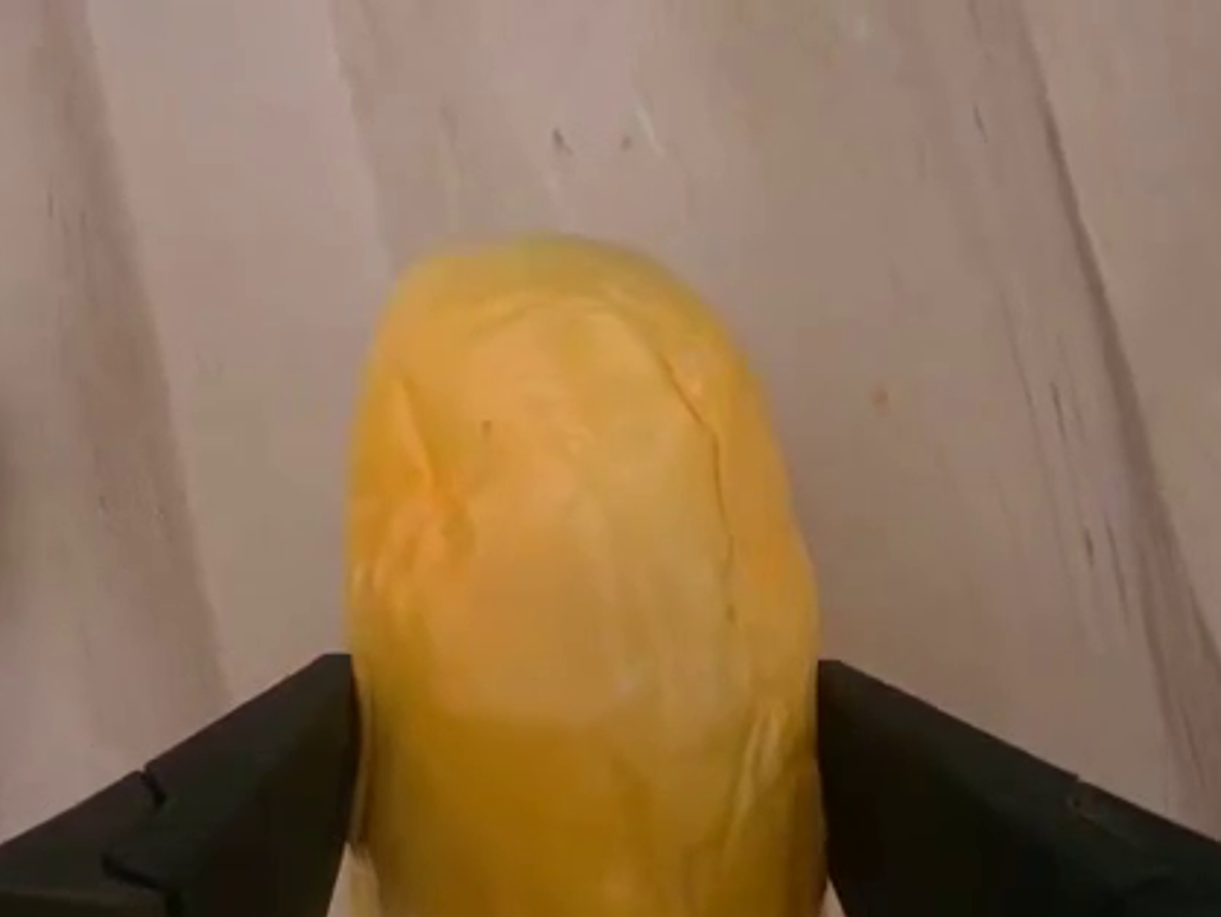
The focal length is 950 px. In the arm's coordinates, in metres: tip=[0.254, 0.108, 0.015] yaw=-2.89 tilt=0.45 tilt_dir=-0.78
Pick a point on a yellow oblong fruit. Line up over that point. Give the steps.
Yellow oblong fruit: pixel (588, 833)
Going straight down, the gripper lands at: (598, 693)
Error right in the picture: about 0.003 m
Error up in the picture: about -0.010 m
Picture right, in the arm's axes = (cos(yaw), sin(yaw)) = (cos(-2.89), sin(-2.89)) = (-0.969, -0.249)
Picture up, in the arm's axes = (-sin(yaw), cos(yaw)) = (0.249, -0.969)
Move = error right * picture right + error up * picture up = 0.003 * (-0.969, -0.249) + (-0.010) * (0.249, -0.969) = (-0.005, 0.009) m
Target = tip + move = (0.254, 0.108) + (-0.005, 0.009) = (0.249, 0.117) m
Length of the move = sqrt((-0.005)^2 + 0.009^2) = 0.010 m
Lined up to begin with (within 0.02 m)? 0.010 < 0.02, so yes
